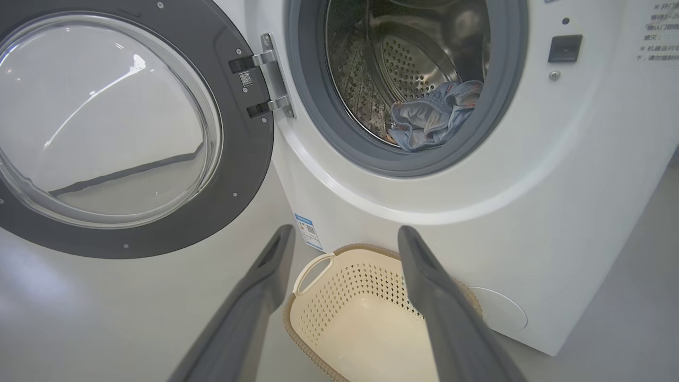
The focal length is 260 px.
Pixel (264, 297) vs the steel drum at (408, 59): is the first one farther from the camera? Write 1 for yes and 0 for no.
0
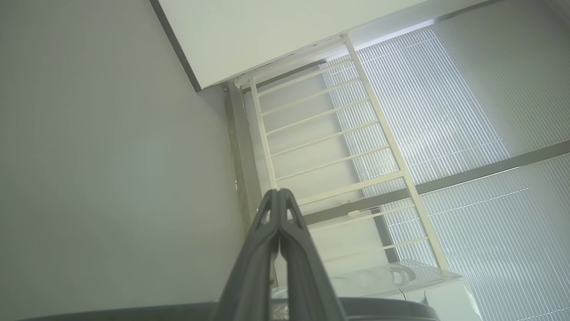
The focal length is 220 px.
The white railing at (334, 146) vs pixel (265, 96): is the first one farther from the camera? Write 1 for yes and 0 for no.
0
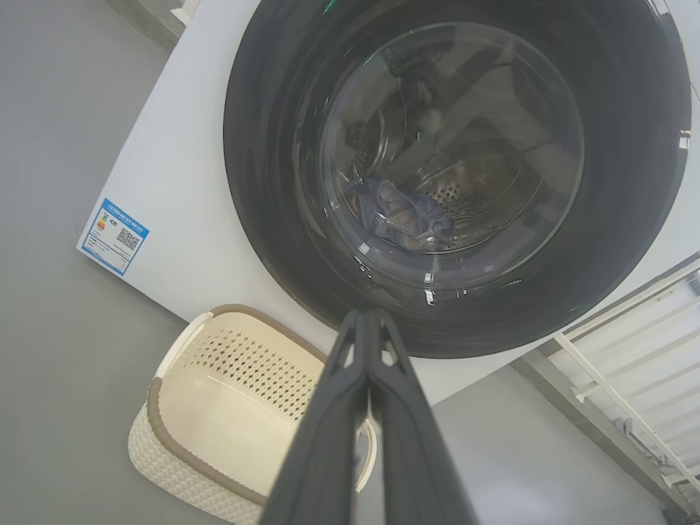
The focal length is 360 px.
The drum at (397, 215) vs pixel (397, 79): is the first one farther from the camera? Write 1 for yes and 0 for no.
1
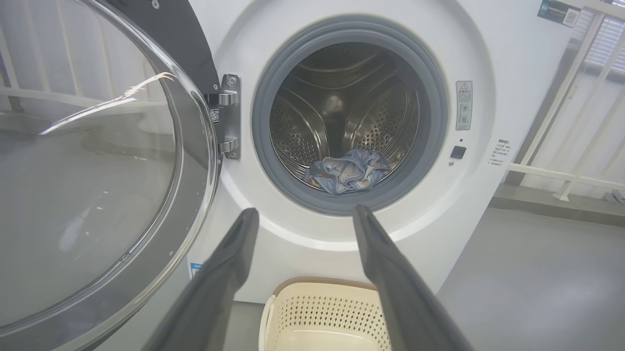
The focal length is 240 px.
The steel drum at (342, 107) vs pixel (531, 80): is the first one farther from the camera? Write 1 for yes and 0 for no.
1
